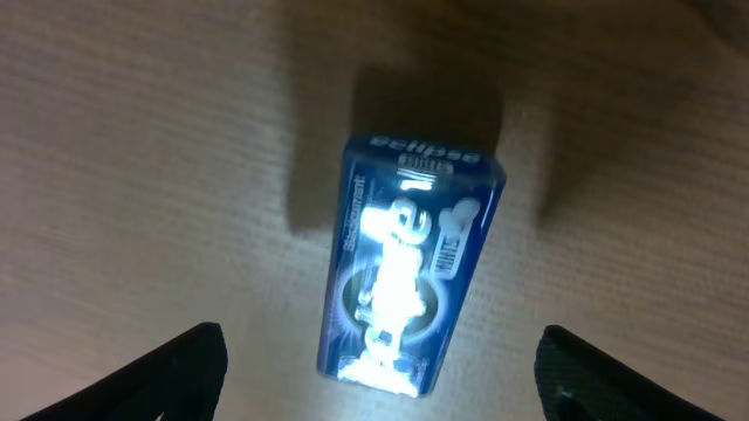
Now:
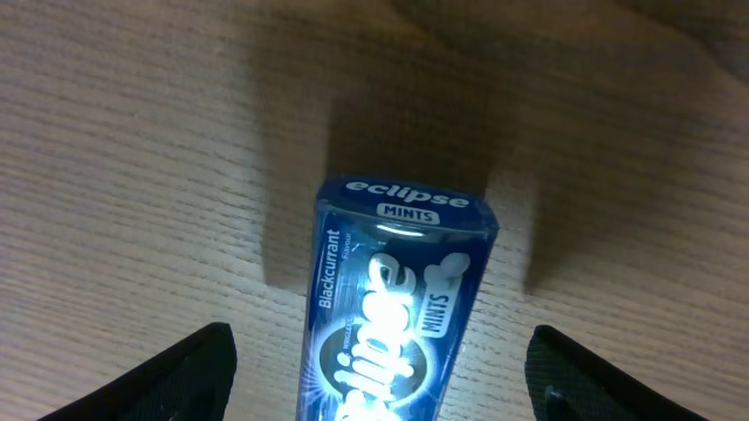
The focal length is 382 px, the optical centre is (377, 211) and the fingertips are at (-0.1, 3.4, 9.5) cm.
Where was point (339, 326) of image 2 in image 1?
[361, 268]
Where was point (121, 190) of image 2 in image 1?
[161, 147]
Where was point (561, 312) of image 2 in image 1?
[567, 256]
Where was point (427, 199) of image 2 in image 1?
[442, 155]
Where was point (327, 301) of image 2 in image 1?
[350, 244]
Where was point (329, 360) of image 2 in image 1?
[350, 299]
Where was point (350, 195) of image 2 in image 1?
[373, 149]
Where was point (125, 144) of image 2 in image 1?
[167, 103]
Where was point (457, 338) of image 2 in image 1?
[466, 280]
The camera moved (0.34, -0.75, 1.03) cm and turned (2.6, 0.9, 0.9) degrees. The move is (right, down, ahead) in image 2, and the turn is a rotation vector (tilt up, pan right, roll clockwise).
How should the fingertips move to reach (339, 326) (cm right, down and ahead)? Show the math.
Match in image 1: (361, 268)
Lens distortion: small
Corrected for the turn = (361, 268) rotated by (-2.6, -0.9, -0.9) degrees = (356, 286)
Disparity in y = 286 - 326 = -40 px
Pixels from centre = 286 - 211 = 75 px
Depth = (focal length * move down - pixels from centre * move ahead) / disparity = (382 * (-0.75) - 75 * 1.03) / (-40) = (-286.5 - 77.25) / (-40) = -363.75 / (-40) = 9.1 cm
Right of the camera = (x - centre x) * depth / focal length = (339 - 377) * 9.1 / 382 = -0.9 cm
Down from the camera = (y - centre y) * depth / focal length = (326 - 211) * 9.1 / 382 = 2.7 cm
Offset = (right, down, depth) - fingertips = (-0.9, 2.7, 9.1) - (-0.1, 3.4, 9.5) = (-0.8, -0.7, -0.4) cm
Between the fingers? yes
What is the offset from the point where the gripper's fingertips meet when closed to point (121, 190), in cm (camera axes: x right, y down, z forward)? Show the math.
Match in image 1: (161, 147)
Lens distortion: small
Corrected for the turn = (161, 147) rotated by (-2.6, -0.9, -0.9) degrees = (154, 168)
Disparity in x = 154 - 121 = 33 px
Pixels from centre = 154 - 377 = -223 px
Depth = (focal length * move right - pixels from centre * move ahead) / disparity = (382 * 0.34 - (-223) * 1.03) / 33 = (129.88 - (-229.69)) / 33 = 359.57 / 33 = 10.9 cm
Right of the camera = (x - centre x) * depth / focal length = (121 - 377) * 10.9 / 382 = -7.3 cm
Down from the camera = (y - centre y) * depth / focal length = (190 - 211) * 10.9 / 382 = -0.6 cm
Offset = (right, down, depth) - fingertips = (-7.3, -0.6, 10.9) - (-0.1, 3.4, 9.5) = (-7.2, -4.0, 1.4) cm
Between the fingers? no
